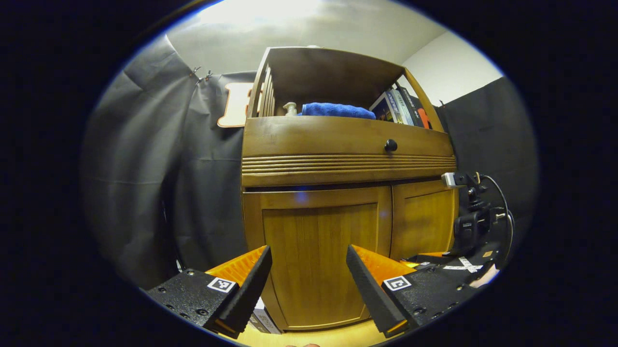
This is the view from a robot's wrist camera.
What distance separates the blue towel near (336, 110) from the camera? 31.3 cm from the camera.
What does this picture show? A wide-angle view from a gripper with two black and orange fingers facing a wooden cabinet that has a drawer, doors and an open shelf holding a blue cloth and some books.
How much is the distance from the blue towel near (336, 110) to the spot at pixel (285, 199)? I get 24.4 cm.
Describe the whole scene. A brown wooden cabinet stands in the middle, with a blue cloth and several books on its open upper shelf, a drawer with a dark knob below, and doors at the bottom. Black fabric hangs on the left, and there is dark equipment with a cable on the right. Two black and orange gripper fingers with square printed markers beside them reach in from the bottom of the round, wide-angle view.
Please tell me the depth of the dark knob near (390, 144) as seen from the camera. I'd estimate 26.6 cm.
